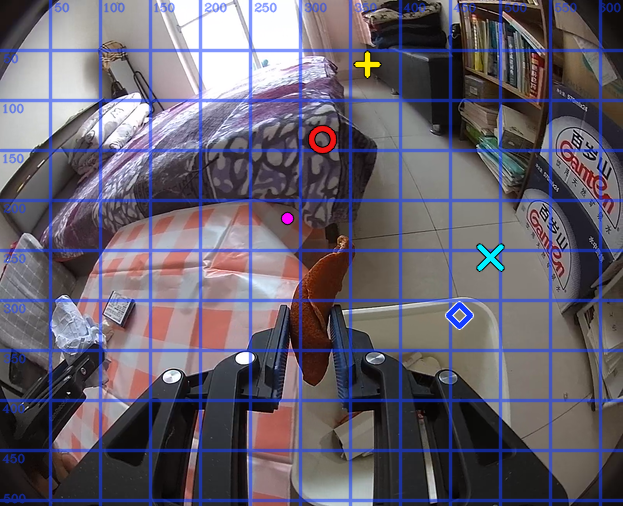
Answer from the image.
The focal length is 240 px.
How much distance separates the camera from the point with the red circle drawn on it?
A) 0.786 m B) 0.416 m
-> B
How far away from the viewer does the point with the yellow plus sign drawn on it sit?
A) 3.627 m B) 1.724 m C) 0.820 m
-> B
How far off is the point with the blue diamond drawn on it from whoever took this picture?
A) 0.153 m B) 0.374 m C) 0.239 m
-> C
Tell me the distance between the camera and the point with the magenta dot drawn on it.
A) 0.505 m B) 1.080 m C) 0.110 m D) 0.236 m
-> A
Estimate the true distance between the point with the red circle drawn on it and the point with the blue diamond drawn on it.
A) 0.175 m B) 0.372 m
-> B
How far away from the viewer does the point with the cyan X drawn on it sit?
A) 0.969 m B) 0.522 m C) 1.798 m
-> B
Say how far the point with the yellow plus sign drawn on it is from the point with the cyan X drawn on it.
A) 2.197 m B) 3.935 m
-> A
